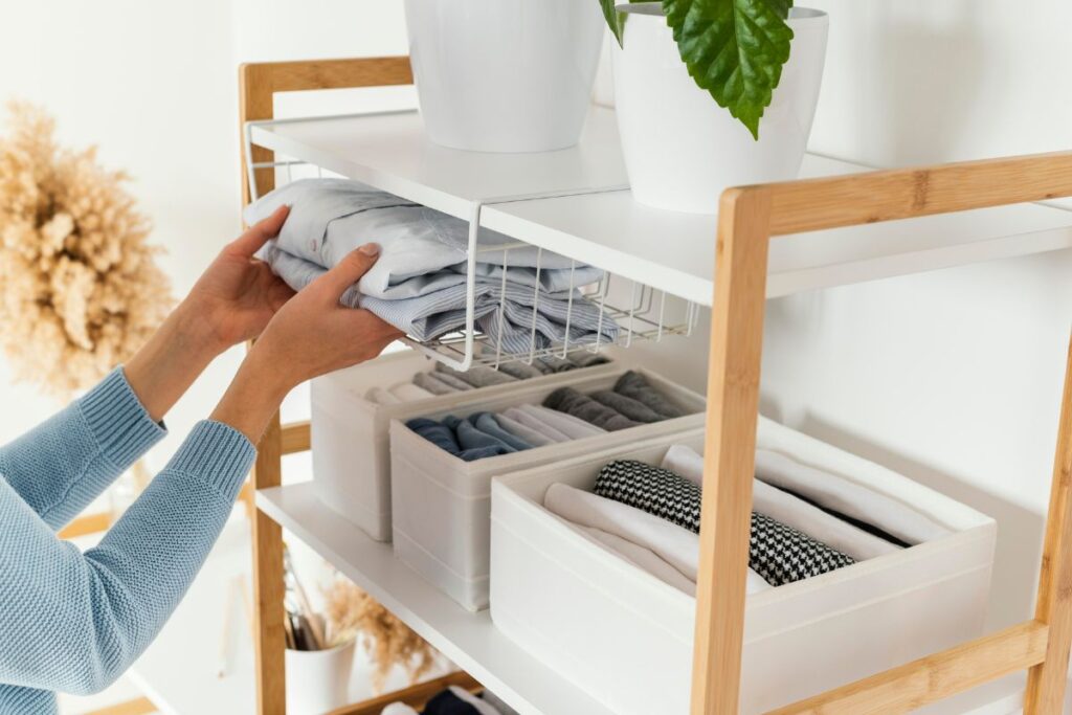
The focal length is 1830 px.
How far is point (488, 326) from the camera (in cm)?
129.5
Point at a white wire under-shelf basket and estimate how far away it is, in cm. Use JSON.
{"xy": [486, 349], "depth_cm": 153.1}
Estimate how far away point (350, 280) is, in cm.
129.2
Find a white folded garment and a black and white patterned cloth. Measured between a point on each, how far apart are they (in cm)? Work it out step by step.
White folded garment: at (789, 509), depth ~ 130.9 cm
Black and white patterned cloth: at (683, 511), depth ~ 129.5 cm
Difference in the image plane ~ 7.7 cm
Depth difference = 130.9 - 129.5 = 1.4 cm
Distance = sqrt(difference in the image plane**2 + depth difference**2) = sqrt(7.7**2 + 1.4**2) = 7.8 cm
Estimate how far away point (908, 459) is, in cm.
139.8
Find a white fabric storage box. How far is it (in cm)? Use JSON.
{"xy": [464, 488], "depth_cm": 136.1}
